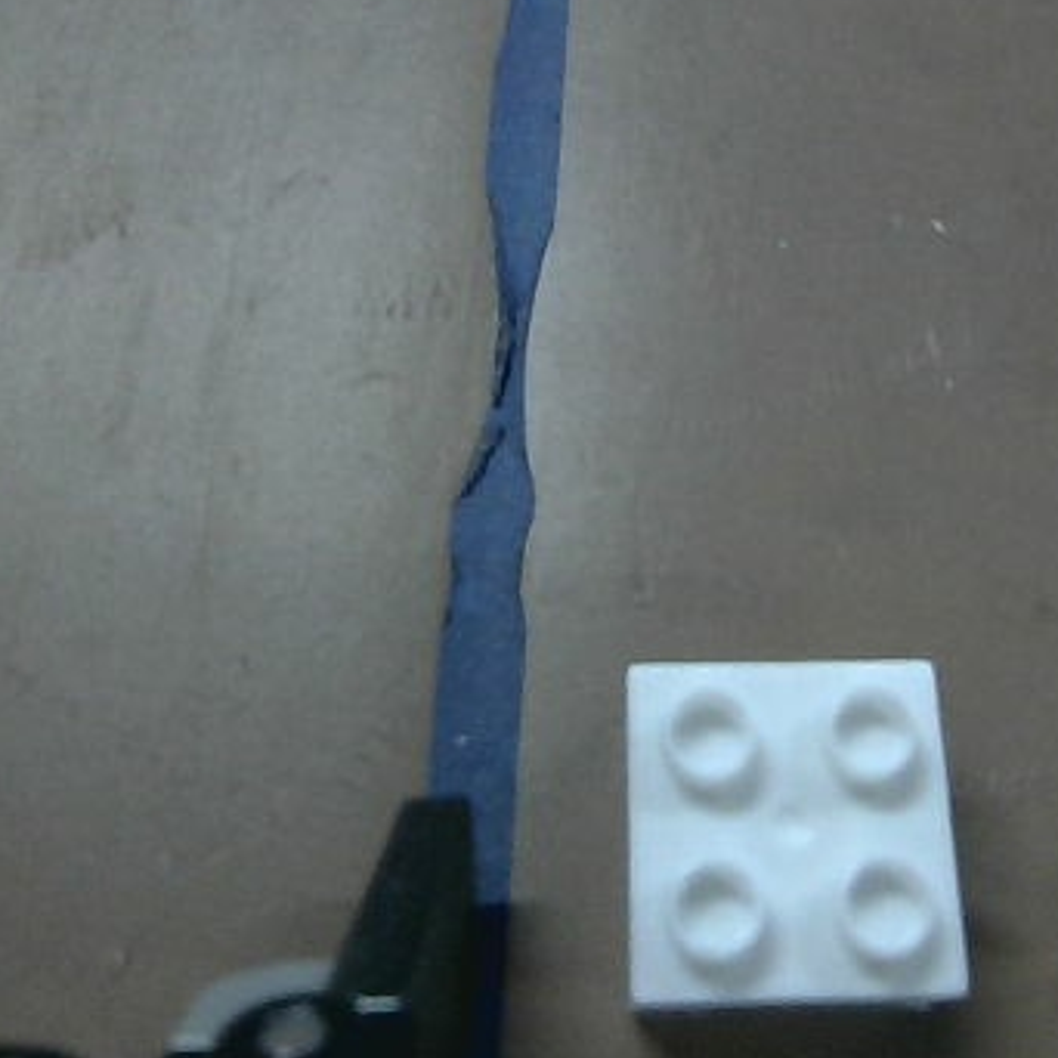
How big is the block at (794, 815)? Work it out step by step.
Actual size: about 3.1 cm
Endpoints: (790, 664), (800, 1004)
Apparent size = sqrt((800 - 790)^2 + (1004 - 664)^2) = 340 px
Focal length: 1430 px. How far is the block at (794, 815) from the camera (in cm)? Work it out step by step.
Depth = focal length * actual size / apparent size = 1430 * 3.1 / 340 = 13.0 cm
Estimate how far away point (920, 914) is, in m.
0.134
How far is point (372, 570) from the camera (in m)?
0.173
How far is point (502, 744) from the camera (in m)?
0.163
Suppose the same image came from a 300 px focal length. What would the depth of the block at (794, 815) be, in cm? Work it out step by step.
Depth = focal length * actual size / apparent size = 300 * 3.1 / 340 = 2.7 cm
